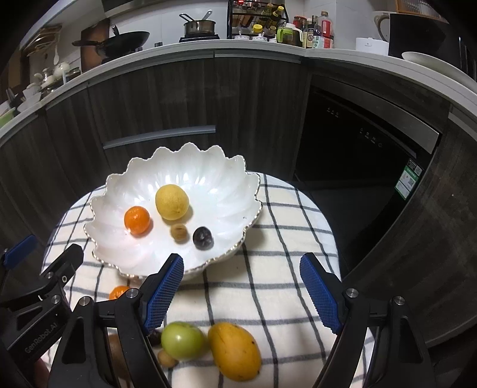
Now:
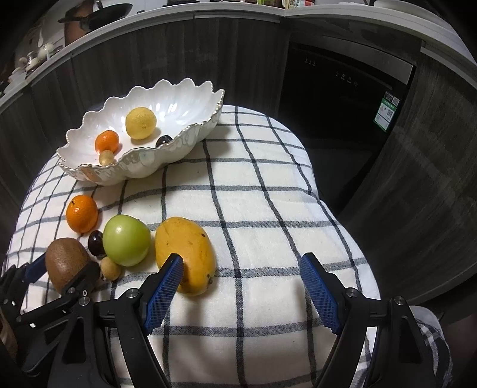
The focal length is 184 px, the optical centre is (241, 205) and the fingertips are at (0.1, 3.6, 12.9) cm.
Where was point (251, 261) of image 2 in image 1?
[286, 351]
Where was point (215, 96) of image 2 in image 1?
[249, 179]
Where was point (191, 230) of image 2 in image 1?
[243, 339]
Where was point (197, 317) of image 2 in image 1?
out of view
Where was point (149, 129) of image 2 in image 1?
[182, 212]
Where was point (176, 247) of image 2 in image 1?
[233, 355]
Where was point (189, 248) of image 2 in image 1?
[243, 356]
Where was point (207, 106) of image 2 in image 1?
[240, 187]
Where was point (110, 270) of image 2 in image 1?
[167, 362]
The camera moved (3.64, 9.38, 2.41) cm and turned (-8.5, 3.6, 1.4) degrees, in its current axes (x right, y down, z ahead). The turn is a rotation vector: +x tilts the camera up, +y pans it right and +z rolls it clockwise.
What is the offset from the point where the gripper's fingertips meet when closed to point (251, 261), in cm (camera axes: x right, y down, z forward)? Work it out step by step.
In image 1: (286, 351)
Lens distortion: too large to triangulate
Estimated depth ≈ 16.5 cm
Right of the camera = (x - centre x) * depth / focal length = (251 - 241) * 16.5 / 184 = 0.9 cm
Down from the camera = (y - centre y) * depth / focal length = (261 - 205) * 16.5 / 184 = 5.0 cm
From the fingertips = (right, down, depth) - fingertips = (0.9, 5.0, 16.5) - (0.1, 3.6, 12.9) = (0.8, 1.4, 3.6) cm
Between the fingers? no
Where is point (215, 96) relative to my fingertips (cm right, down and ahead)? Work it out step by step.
In image 1: (249, 179)
Lens distortion: too large to triangulate
Estimated depth ≈ 25.9 cm
Right of the camera ≈ -4.3 cm
Down from the camera ≈ -17.6 cm
From the fingertips = (right, down, depth) - fingertips = (-4.3, -17.6, 25.9) - (0.1, 3.6, 12.9) = (-4.4, -21.2, 13.0) cm
Between the fingers? no
